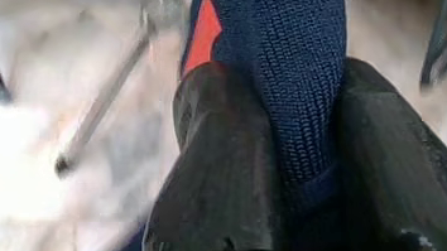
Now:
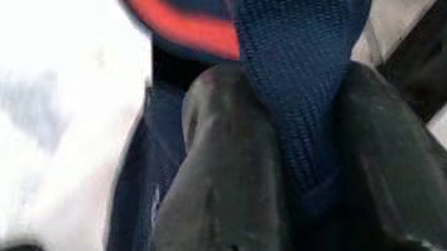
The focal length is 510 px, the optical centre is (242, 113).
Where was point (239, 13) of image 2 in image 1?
on the gripper
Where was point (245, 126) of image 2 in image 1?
on the gripper
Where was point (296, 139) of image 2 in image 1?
on the gripper
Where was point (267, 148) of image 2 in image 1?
on the gripper
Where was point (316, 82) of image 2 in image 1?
on the gripper
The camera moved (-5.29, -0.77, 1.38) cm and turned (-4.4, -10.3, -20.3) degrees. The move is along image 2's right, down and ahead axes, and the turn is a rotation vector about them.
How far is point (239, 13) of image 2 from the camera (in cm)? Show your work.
Same point in image 1: it moves with the camera, so can't triangulate
Depth ≈ 7.5 cm
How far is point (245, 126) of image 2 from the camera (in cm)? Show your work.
Same point in image 1: it moves with the camera, so can't triangulate
Depth ≈ 6.5 cm
